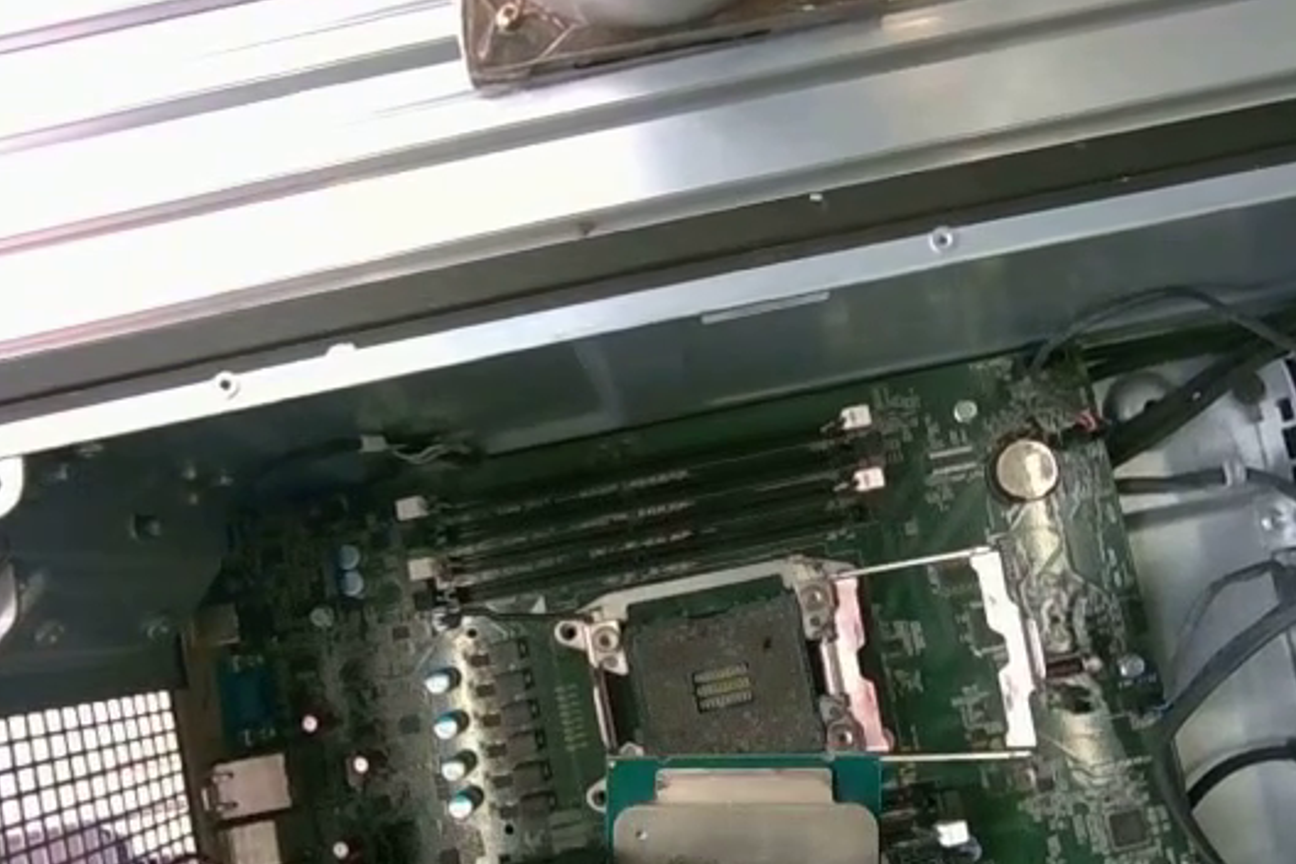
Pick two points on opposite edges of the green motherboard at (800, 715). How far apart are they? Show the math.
Physical size: about 28.2 cm
Edges: (295, 793), (1149, 662)
Size in pixels = sqrt((1149 - 295)^2 + (793 - 662)^2) = 864 px
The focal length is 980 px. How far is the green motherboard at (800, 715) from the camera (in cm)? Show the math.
Distance = focal length * physical size / size in pixels = 980 * 28.2 / 864 = 32.0 cm
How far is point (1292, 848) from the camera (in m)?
0.330
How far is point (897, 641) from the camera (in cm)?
32.4
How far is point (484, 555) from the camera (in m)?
0.327
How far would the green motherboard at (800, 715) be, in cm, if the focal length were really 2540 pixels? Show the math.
Distance = focal length * physical size / size in pixels = 2540 * 28.2 / 864 = 82.9 cm
